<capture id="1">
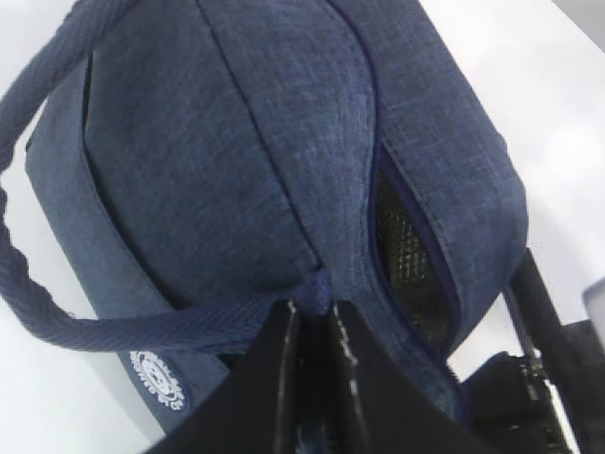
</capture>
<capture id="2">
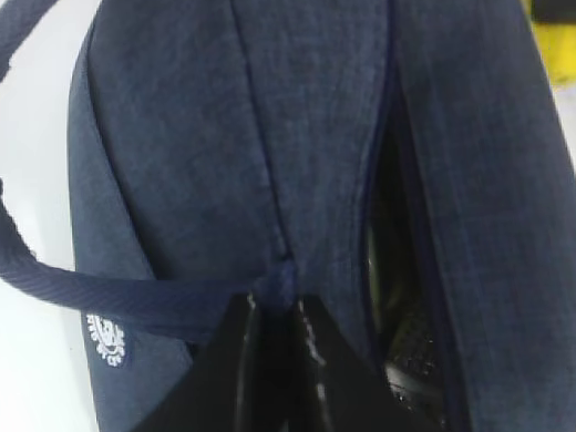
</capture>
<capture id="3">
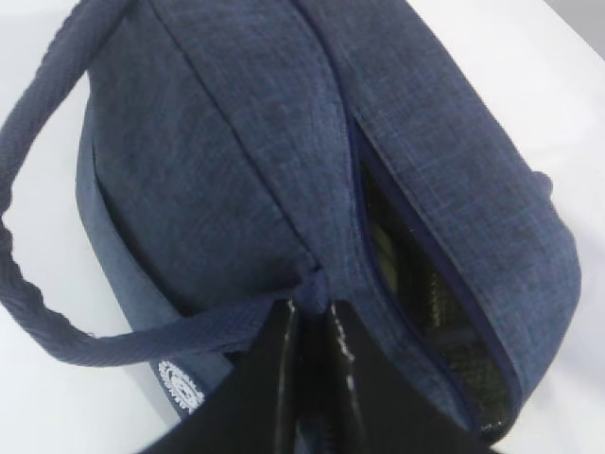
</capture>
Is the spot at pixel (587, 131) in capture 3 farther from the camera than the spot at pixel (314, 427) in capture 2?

yes

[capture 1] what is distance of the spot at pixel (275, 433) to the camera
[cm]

6.8 cm

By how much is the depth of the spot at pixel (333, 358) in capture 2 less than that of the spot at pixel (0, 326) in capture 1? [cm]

17.9 cm

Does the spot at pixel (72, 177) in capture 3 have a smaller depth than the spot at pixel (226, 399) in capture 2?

no

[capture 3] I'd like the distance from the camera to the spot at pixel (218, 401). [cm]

7.3 cm

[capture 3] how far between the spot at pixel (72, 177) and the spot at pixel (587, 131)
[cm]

49.9 cm

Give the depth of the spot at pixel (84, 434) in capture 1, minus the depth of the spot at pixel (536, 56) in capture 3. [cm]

-28.7 cm

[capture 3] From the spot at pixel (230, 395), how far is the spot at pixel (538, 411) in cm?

33.1 cm

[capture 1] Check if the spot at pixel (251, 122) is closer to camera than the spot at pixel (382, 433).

no

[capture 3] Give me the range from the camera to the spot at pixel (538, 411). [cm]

33.1 cm

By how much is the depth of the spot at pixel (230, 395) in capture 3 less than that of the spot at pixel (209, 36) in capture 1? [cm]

4.8 cm

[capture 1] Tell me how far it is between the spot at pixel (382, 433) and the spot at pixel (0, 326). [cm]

26.5 cm

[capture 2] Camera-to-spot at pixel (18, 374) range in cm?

23.8 cm

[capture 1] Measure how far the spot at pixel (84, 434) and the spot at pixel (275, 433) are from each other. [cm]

23.2 cm

